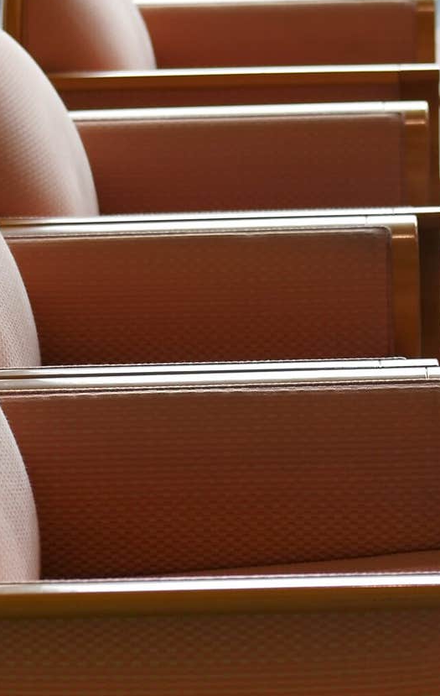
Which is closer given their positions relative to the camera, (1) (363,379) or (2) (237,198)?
(1) (363,379)

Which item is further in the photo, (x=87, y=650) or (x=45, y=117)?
(x=45, y=117)

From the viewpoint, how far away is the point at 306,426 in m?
3.41

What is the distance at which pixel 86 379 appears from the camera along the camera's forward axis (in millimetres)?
3458

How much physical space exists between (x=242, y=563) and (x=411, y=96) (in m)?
2.19

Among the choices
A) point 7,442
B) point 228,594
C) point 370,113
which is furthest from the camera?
point 370,113

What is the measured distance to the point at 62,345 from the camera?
4.27 meters

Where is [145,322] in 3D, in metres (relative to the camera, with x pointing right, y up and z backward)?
(-0.09, 0.03, -4.23)

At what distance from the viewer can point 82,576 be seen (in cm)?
352

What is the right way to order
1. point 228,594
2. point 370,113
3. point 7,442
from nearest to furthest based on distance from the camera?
point 228,594
point 7,442
point 370,113

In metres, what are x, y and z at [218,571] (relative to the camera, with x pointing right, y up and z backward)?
(0.00, -0.23, -3.51)

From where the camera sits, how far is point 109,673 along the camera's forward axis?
104 inches

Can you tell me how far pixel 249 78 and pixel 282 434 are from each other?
2.26 metres

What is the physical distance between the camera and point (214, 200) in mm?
5140

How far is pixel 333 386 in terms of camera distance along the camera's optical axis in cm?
342

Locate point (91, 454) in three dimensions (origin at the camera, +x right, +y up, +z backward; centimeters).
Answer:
(-13, -11, -343)

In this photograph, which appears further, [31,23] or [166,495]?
[31,23]

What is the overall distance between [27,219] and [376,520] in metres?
0.99

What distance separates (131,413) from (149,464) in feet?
0.20

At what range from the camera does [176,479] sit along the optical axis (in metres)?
3.44

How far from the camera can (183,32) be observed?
6.33 metres

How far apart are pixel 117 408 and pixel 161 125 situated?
5.72 ft

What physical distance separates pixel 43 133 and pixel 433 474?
1.11 meters
